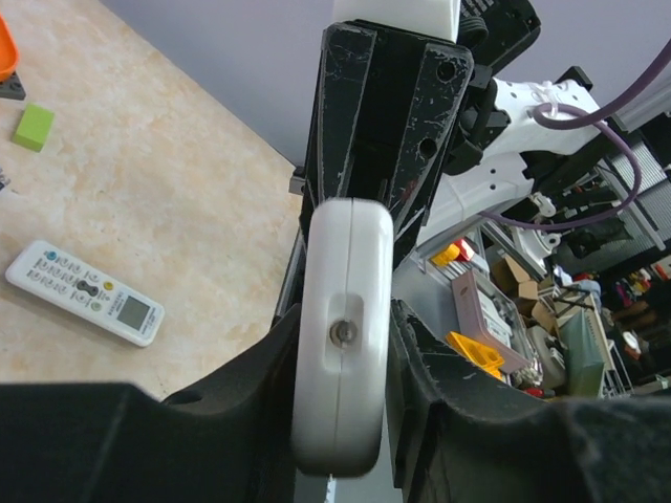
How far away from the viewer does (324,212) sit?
96 millimetres

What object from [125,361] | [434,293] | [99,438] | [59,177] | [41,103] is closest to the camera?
[99,438]

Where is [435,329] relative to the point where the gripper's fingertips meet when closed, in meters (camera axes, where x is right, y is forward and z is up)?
(0.187, 0.713, -0.130)

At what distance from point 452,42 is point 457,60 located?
0.027m

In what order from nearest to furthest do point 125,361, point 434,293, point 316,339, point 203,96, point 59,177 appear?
point 316,339 < point 125,361 < point 59,177 < point 203,96 < point 434,293

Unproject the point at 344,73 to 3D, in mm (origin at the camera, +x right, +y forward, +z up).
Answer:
(4, 197, 77)

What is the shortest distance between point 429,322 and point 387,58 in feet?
2.322

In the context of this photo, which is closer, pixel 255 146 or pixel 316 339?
pixel 316 339

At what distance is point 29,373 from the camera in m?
0.367

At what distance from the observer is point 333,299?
0.298 ft

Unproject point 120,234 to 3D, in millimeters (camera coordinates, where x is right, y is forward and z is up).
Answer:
(-231, 493, 19)

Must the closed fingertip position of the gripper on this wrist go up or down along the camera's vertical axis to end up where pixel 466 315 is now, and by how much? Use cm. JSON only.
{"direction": "down", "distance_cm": 11.7}

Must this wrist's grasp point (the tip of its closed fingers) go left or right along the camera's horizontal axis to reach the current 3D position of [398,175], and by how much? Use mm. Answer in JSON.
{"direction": "right", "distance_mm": 23}

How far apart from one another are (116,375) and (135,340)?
1.36 inches

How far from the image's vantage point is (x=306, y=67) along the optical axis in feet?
2.485

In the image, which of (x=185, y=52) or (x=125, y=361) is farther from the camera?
(x=185, y=52)

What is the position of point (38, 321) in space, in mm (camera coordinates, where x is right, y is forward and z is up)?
(-253, 391, -59)

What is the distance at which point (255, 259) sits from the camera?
0.621m

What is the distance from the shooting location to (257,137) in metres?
0.779

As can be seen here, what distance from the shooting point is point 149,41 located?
745mm

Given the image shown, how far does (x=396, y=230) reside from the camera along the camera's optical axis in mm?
208

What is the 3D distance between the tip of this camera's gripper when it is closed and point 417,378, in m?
0.061

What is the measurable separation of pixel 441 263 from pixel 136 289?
27.08 inches

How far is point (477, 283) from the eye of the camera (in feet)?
3.335

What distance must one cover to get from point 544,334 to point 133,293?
2.763 metres

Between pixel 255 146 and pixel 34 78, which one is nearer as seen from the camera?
pixel 34 78

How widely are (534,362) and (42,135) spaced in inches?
41.70
